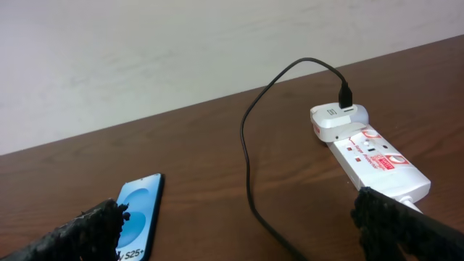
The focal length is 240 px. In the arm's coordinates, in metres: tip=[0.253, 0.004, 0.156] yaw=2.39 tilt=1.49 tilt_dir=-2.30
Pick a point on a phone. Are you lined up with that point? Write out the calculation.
Phone: pixel (141, 193)
Where the gripper would land if lowered straight down: below the image
Error right in the image ≈ -0.189 m
Error up in the image ≈ 0.211 m
Image right, in the arm's axes = (cos(yaw), sin(yaw)) = (cos(2.39), sin(2.39)) = (-0.731, 0.683)
Image up, in the arm's axes = (-sin(yaw), cos(yaw)) = (-0.683, -0.731)
Move = error right × image right + error up × image up = -0.189 × (-0.731, 0.683) + 0.211 × (-0.683, -0.731) = (-0.006, -0.283) m
Goal = tip + move = (0.253, 0.004) + (-0.006, -0.283) = (0.247, -0.279) m
Distance to move = √((-0.006)² + (-0.283)²) = 0.283 m
Lined up (within 0.02 m)? 0.283 ≥ 0.02, so no
